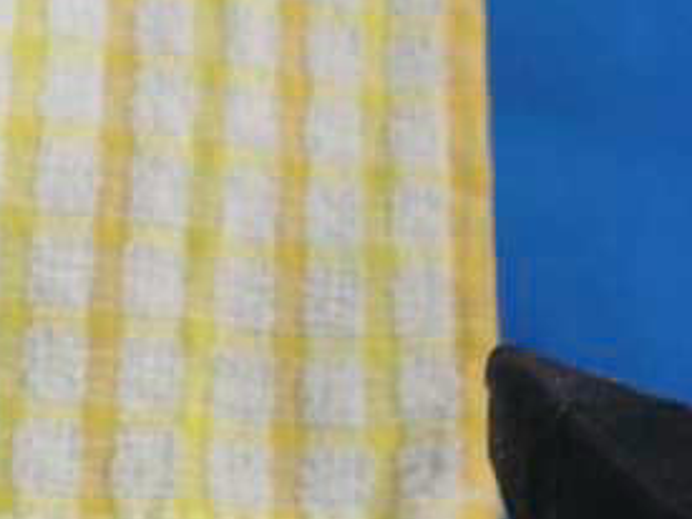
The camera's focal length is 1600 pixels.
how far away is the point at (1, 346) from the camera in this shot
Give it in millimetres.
211 millimetres

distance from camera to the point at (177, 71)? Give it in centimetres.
23.2 centimetres

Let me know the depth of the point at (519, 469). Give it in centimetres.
15.4 centimetres

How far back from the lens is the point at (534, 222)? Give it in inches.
9.9 inches

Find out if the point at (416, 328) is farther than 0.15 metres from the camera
Yes

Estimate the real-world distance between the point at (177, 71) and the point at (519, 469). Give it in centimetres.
10.0 centimetres

